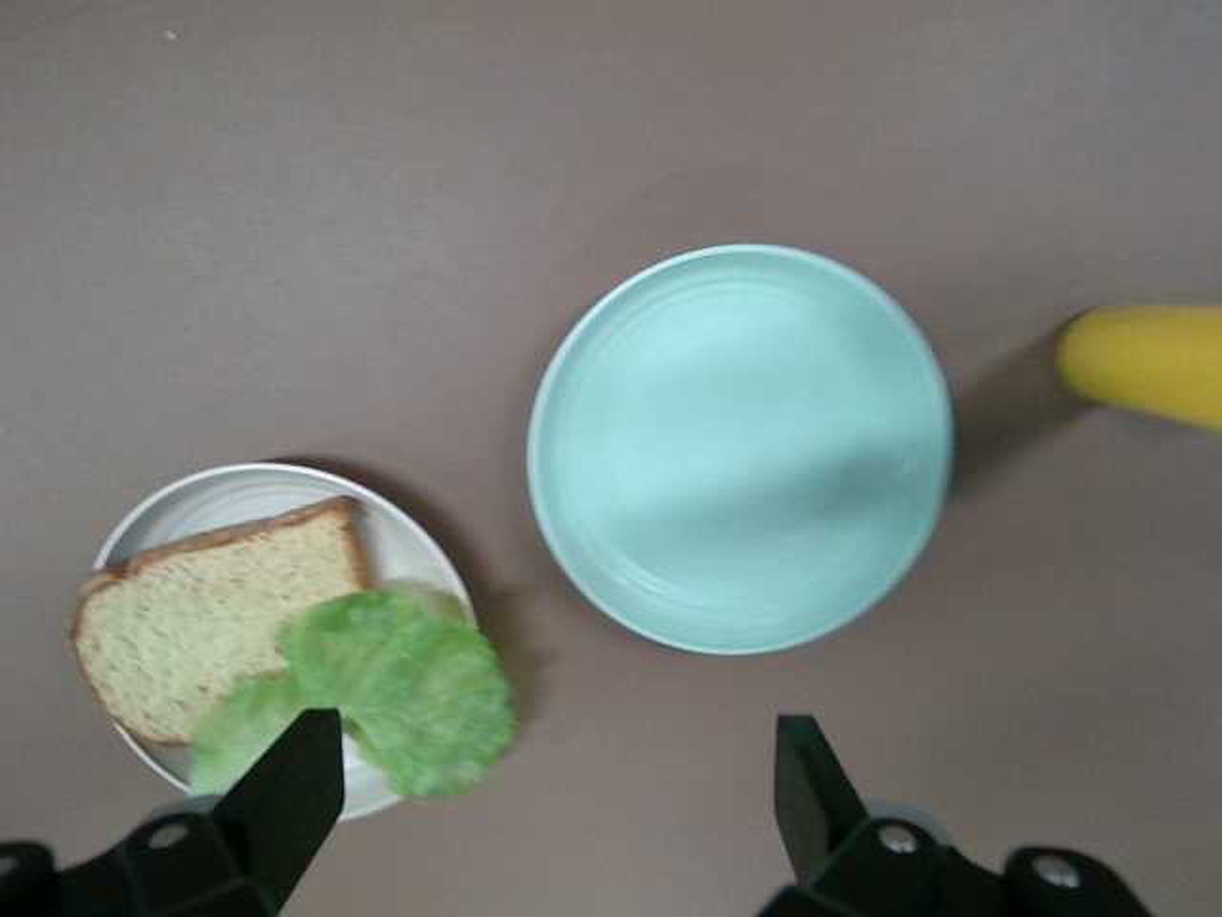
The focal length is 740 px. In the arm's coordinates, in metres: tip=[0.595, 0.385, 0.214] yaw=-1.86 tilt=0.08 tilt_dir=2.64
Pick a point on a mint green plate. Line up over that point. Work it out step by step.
Mint green plate: at (739, 444)
Going straight down, the gripper lands at: (596, 501)
Offset right in the picture ~ 0.071 m
Offset up in the picture ~ 0.026 m
Picture right, in the arm's axes = (cos(yaw), sin(yaw)) = (cos(-1.86), sin(-1.86)) = (-0.285, -0.958)
Picture up, in the arm's axes = (-sin(yaw), cos(yaw)) = (0.958, -0.285)
Move = offset right * picture right + offset up * picture up = 0.071 * (-0.285, -0.958) + 0.026 * (0.958, -0.285) = (0.005, -0.075) m
Goal = tip + move = (0.595, 0.385) + (0.005, -0.075) = (0.600, 0.310) m
Distance to move = sqrt(0.005**2 + (-0.075)**2) = 0.075 m
Lined up before moving (within 0.02 m)? 0.075 >= 0.02, so no
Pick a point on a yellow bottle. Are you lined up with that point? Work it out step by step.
Yellow bottle: at (1142, 358)
Going straight down, the gripper lands at: (596, 501)
Offset right in the picture ~ 0.232 m
Offset up in the picture ~ 0.070 m
Picture right, in the arm's axes = (cos(yaw), sin(yaw)) = (cos(-1.86), sin(-1.86)) = (-0.285, -0.958)
Picture up, in the arm's axes = (-sin(yaw), cos(yaw)) = (0.958, -0.285)
Move = offset right * picture right + offset up * picture up = 0.232 * (-0.285, -0.958) + 0.070 * (0.958, -0.285) = (0.001, -0.242) m
Goal = tip + move = (0.595, 0.385) + (0.001, -0.242) = (0.596, 0.143) m
Distance to move = sqrt(0.001**2 + (-0.242)**2) = 0.242 m
Lined up (within 0.02 m)? 0.242 >= 0.02, so no
